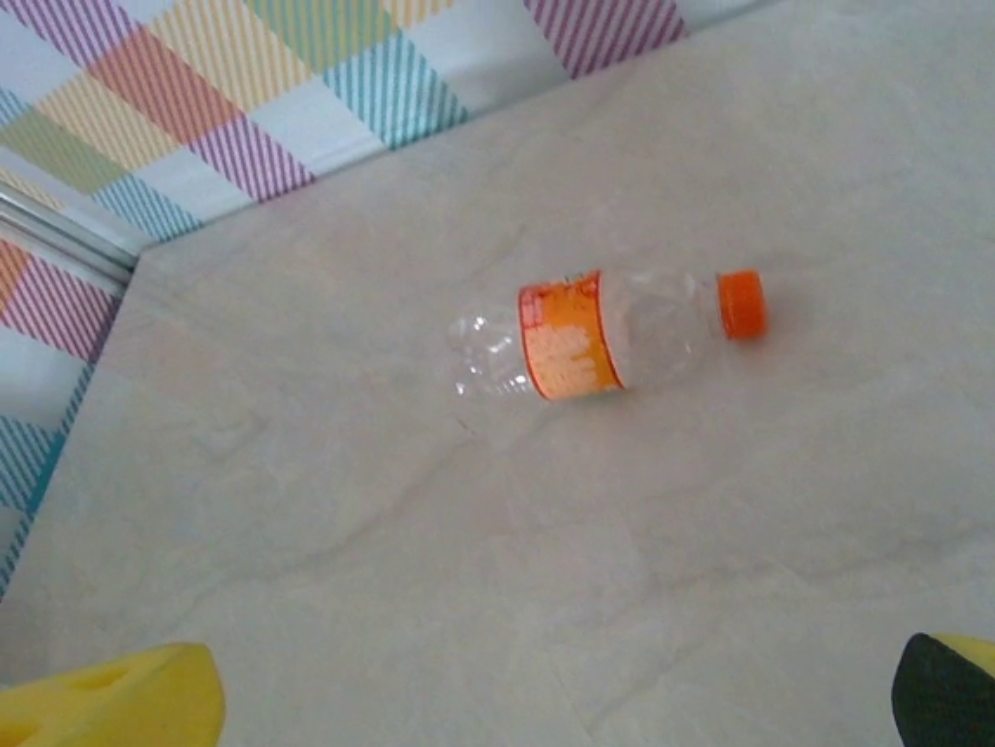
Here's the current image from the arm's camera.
<question>Sweeping across the picture rightward, which of the bottle at (586, 333) or the orange cap at (741, 286) gets touched first?</question>
<answer>the bottle</answer>
<question>Nudging the orange cap at (741, 286) so it sits nearer the image's vertical centre line means moving it which way, right or left?</question>
<answer>left</answer>
